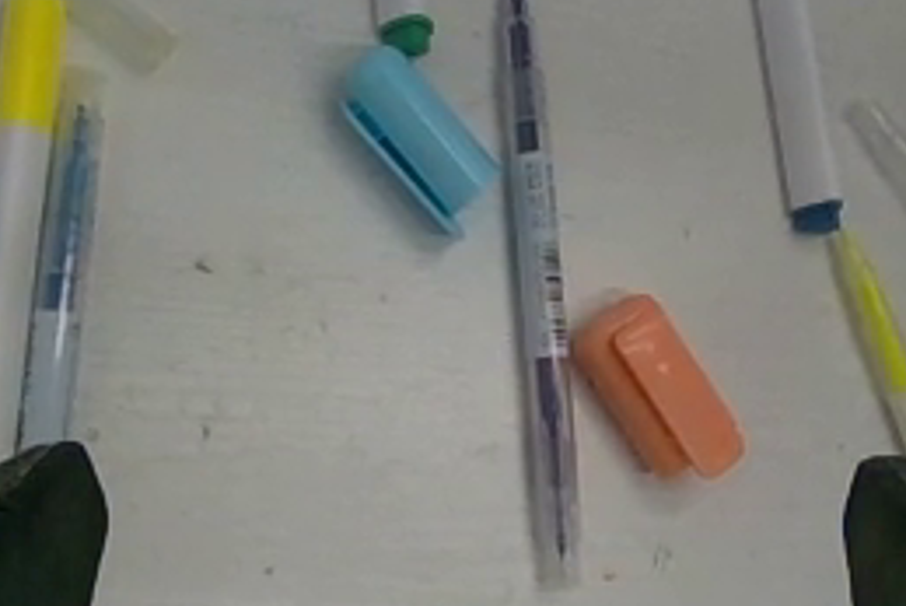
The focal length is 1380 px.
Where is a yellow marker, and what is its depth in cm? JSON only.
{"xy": [897, 376], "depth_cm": 35.2}
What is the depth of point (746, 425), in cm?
34.0
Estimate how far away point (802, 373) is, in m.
0.35
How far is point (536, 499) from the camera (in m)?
0.32
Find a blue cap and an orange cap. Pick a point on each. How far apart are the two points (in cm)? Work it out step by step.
Blue cap: at (390, 103), depth ≈ 30.2 cm
Orange cap: at (631, 352), depth ≈ 31.6 cm
Offset in the image plane ≈ 7.7 cm
Depth offset = 31.6 - 30.2 = 1.4 cm
Straight-line distance = sqrt(offset in the image plane^2 + depth offset^2) = sqrt(7.7^2 + 1.4^2) = 7.8 cm
